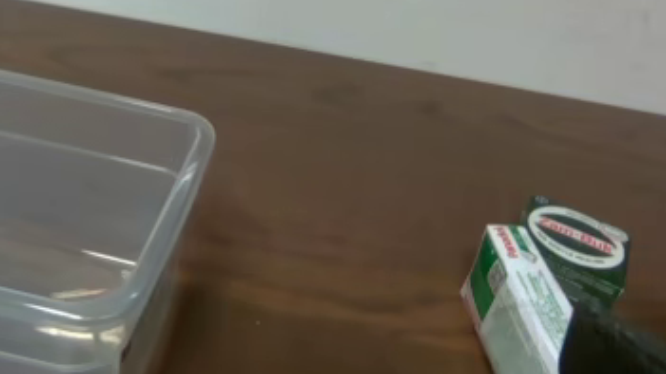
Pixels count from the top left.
From the jaws, how far left or right is the box located at (517,300)? Use millimetres. -> Right by 121 mm
Estimate how much forward motion is left before the fingertips draw level with the box located at (517,300). Use millimetres. -> Approximately 156 mm
